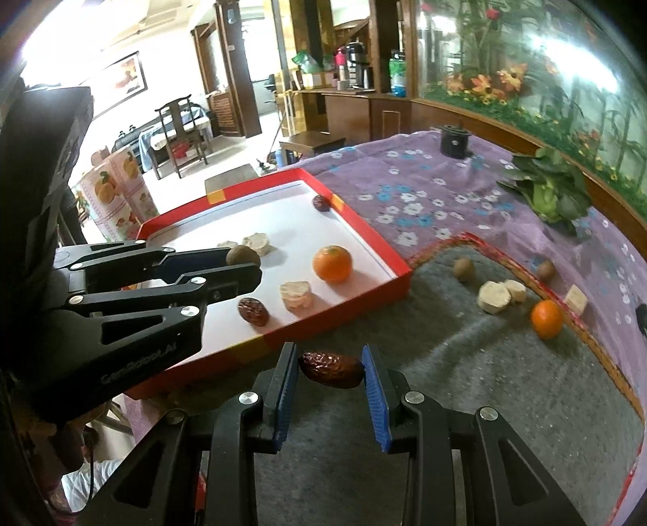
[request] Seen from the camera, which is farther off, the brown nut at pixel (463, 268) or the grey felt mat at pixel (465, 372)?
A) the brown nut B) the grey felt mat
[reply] A)
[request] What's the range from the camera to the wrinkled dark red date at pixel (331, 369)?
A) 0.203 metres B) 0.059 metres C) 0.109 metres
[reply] C)
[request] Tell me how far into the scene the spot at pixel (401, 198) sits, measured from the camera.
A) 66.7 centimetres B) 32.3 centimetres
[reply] B)
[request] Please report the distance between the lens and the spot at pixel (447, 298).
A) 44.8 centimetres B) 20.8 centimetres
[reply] B)
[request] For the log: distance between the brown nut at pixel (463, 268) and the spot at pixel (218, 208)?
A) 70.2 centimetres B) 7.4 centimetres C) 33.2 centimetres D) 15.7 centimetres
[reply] C)
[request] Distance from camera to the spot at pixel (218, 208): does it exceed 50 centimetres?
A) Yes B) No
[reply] B)
